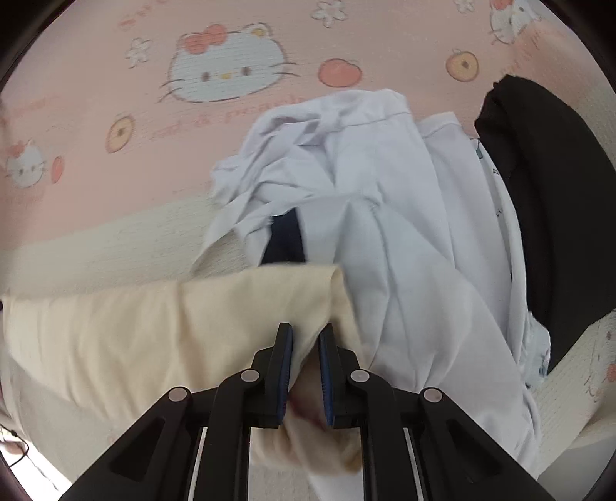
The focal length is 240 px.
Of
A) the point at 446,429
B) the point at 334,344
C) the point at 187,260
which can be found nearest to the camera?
the point at 446,429

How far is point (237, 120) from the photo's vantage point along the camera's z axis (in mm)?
232

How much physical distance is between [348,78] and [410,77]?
3.46 inches

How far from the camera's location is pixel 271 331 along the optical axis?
0.368 ft

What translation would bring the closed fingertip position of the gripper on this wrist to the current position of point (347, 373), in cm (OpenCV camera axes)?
(1.3, 0.3, -5.3)

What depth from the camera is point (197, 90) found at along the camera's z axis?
0.737 feet

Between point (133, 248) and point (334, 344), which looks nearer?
point (334, 344)

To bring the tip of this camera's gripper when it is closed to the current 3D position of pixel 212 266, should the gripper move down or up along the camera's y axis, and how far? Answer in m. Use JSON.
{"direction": "up", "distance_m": 0.033}

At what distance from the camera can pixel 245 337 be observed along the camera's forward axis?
0.11 meters

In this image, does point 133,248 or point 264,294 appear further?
point 133,248

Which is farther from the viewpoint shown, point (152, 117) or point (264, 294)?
point (152, 117)

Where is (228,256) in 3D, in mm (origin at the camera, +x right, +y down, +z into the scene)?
(-59, -5, 173)

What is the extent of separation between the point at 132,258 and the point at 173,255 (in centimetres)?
5.3

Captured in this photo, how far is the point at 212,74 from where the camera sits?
0.22 metres

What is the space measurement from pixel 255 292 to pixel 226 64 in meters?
0.30

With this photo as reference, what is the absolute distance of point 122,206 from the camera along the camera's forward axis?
20.8cm

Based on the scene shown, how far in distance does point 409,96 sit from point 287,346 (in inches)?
12.42

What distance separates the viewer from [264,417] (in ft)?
0.20

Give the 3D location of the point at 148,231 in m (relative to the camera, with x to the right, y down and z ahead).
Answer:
(-0.152, -0.029, 0.191)

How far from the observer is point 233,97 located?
0.23m

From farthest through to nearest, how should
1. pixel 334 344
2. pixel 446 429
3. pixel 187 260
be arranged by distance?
pixel 187 260 → pixel 334 344 → pixel 446 429

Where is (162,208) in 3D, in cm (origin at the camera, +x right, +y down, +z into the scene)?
(-14.2, -5.3, 19.9)

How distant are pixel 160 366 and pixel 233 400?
0.08 metres

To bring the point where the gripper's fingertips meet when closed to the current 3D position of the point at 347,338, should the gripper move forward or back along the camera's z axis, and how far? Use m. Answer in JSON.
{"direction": "back", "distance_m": 0.025}

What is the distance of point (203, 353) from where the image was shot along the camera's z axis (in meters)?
0.11

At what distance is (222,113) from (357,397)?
30.4 centimetres

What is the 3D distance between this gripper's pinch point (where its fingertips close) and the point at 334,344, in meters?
0.04
